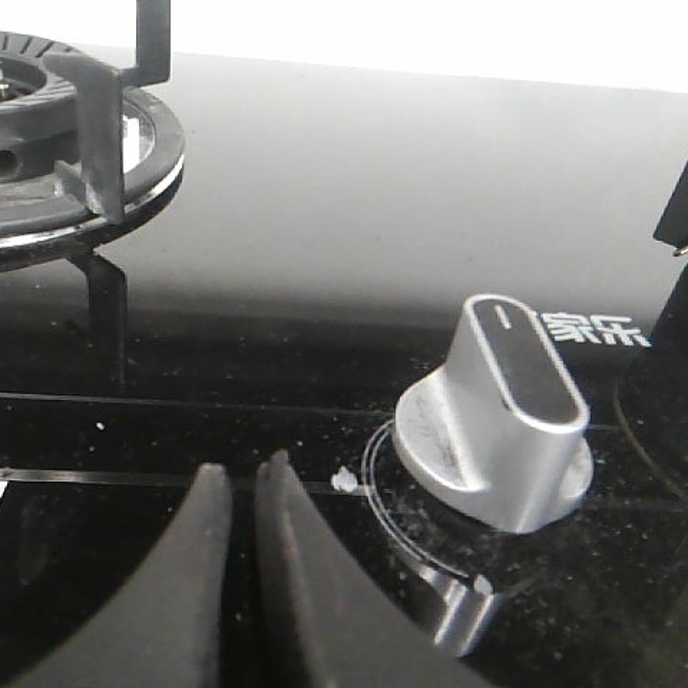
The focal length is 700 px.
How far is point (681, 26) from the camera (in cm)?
55.2
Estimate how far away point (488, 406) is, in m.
0.139
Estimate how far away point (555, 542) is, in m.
0.155
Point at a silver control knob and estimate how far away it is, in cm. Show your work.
Pixel: (492, 426)
Edges: (452, 506), (556, 353)
Span in the image = sqrt((556 - 452)**2 + (506 - 353)**2) = 185 px
Actual span ~ 3.8 cm
Depth = focal length * actual span / span in the image = 700 * 3.8 / 185 = 14.4 cm
